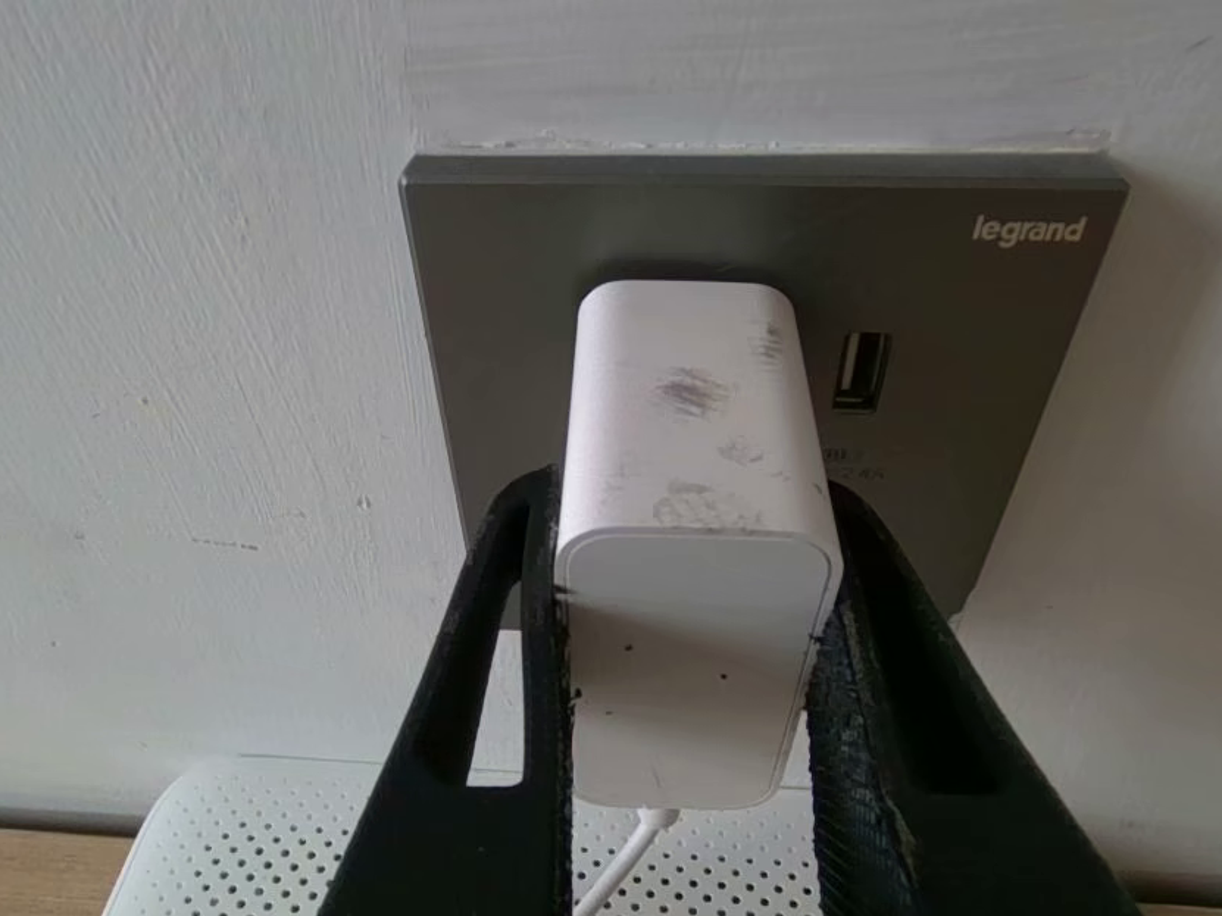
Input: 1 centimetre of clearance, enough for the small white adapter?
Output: no
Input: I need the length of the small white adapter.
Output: 7.1 centimetres
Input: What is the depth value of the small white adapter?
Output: 10.5 centimetres
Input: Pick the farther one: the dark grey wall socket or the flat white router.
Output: the flat white router
